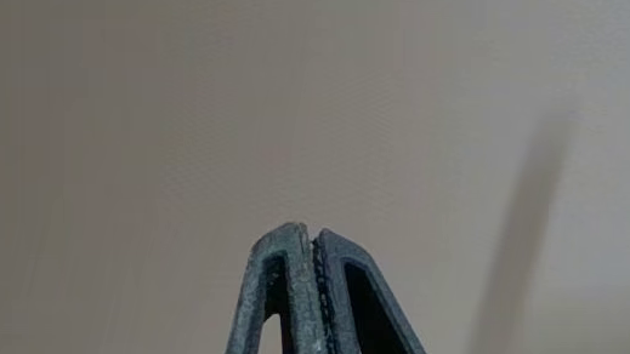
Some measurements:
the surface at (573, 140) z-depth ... 0.52 metres
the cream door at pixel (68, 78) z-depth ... 0.46 metres
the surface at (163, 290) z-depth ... 0.56 metres
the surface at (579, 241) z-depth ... 0.57 metres
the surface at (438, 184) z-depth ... 0.53 metres
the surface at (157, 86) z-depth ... 0.47 metres
